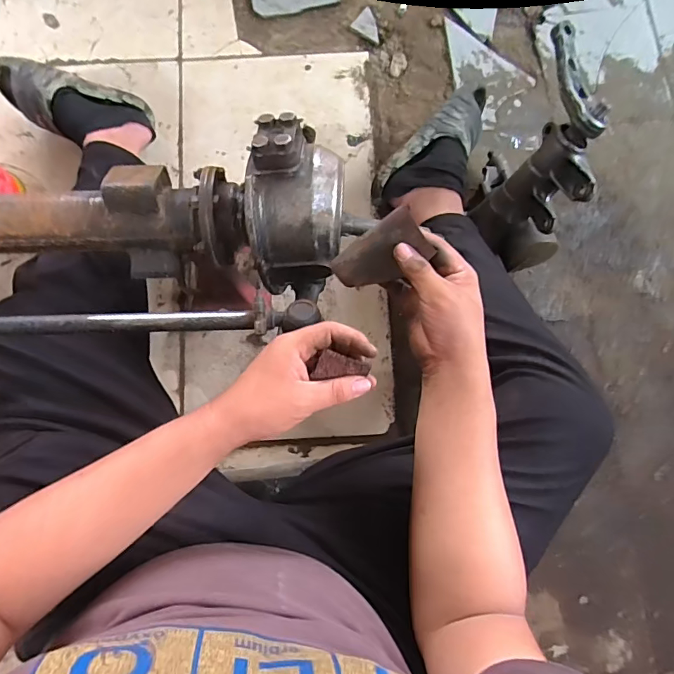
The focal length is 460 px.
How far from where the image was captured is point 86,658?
0.26 m

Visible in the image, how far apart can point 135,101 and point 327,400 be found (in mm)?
742

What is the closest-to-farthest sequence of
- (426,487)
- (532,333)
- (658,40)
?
(426,487), (532,333), (658,40)

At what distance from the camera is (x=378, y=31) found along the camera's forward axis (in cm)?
91.3

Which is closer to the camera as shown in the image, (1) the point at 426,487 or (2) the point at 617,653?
(1) the point at 426,487

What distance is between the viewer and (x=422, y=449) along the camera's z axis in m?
0.46

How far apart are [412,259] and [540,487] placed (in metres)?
0.30

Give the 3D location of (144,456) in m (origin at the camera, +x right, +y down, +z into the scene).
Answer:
(-0.163, 0.101, 0.381)

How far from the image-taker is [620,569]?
0.78m

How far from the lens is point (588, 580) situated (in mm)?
774

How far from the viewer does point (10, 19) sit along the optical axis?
0.90 m

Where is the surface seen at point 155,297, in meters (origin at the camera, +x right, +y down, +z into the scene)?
(-0.346, -0.076, 0.863)

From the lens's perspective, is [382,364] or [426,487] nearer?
[426,487]

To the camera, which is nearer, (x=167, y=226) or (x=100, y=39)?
(x=167, y=226)

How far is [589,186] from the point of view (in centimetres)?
63.8

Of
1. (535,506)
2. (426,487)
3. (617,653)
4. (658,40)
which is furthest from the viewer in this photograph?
(658,40)

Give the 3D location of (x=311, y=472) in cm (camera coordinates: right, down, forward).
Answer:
(-3.4, 17.7, 59.5)

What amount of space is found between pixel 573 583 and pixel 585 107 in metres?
0.74

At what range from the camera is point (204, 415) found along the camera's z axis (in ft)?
1.27

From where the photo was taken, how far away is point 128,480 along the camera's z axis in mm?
377

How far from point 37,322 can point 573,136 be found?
71.0 centimetres

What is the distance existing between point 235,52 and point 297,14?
14.7 cm

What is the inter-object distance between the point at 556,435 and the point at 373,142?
64.5 centimetres
